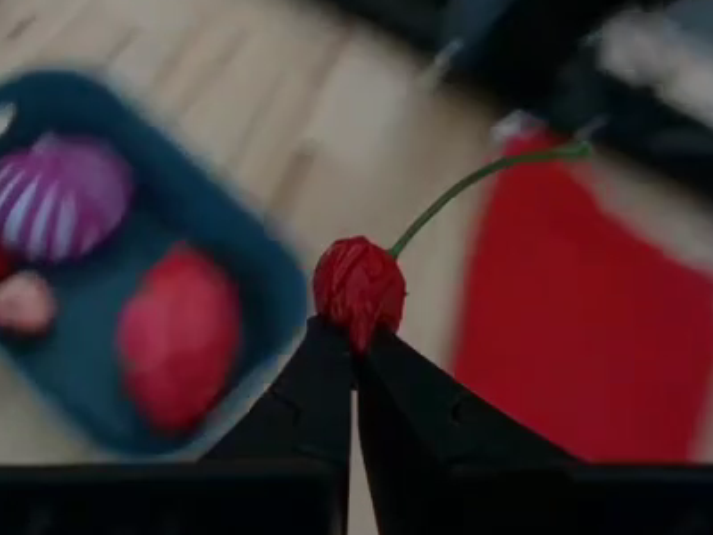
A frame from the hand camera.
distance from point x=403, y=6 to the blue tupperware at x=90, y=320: 30.2 centimetres
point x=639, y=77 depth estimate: 47.2 centimetres
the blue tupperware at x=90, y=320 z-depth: 24.3 centimetres
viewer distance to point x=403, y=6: 40.5 centimetres
